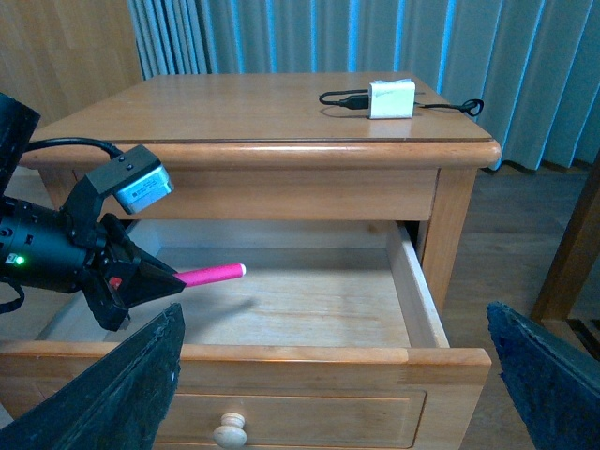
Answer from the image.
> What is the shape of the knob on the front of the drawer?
Round
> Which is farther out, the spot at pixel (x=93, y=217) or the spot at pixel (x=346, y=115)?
spot at pixel (x=346, y=115)
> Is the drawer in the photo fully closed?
No, it is open.
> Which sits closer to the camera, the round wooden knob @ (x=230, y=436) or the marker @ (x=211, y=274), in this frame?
round wooden knob
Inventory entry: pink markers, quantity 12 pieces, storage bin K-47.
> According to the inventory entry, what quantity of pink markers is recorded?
12 pieces
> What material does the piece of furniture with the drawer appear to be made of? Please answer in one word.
Wood
